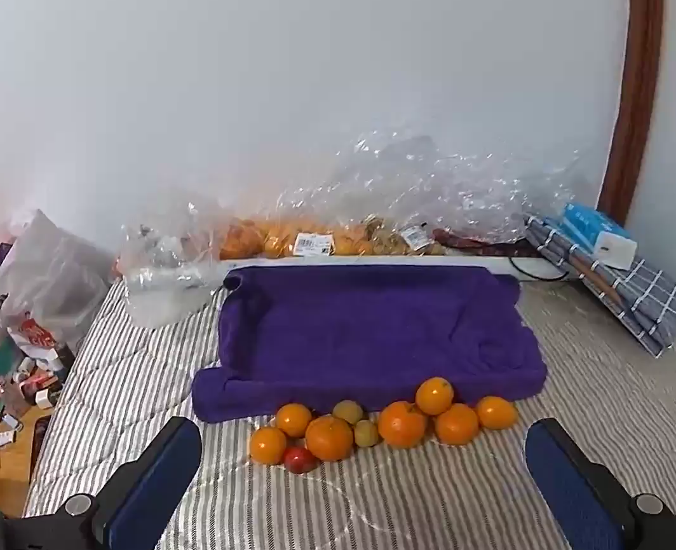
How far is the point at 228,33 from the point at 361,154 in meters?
0.300

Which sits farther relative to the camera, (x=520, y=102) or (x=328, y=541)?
(x=520, y=102)

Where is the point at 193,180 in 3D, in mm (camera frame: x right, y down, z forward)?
(-246, -163, 621)

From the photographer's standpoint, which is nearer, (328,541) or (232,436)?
(328,541)

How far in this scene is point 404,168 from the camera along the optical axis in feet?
2.063

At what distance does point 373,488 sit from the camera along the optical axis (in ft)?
0.960

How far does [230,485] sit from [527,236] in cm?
54.7

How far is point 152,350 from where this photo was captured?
0.433 m

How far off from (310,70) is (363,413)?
1.648 ft

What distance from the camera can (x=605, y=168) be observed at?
68.5 cm

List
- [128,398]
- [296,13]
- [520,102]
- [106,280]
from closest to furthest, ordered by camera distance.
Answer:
[128,398]
[296,13]
[520,102]
[106,280]

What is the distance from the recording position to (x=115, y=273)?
0.547 metres

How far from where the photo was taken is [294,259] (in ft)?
1.771

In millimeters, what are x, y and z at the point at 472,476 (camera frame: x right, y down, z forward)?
(117, 176, 296)

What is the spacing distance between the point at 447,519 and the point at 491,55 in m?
0.676

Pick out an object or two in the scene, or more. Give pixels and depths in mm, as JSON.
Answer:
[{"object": "purple towel-lined tray", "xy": [370, 325], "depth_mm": 467}, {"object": "small red fruit", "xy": [300, 459], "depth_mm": 299}]

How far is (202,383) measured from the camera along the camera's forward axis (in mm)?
344

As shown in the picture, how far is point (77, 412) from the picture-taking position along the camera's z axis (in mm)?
342
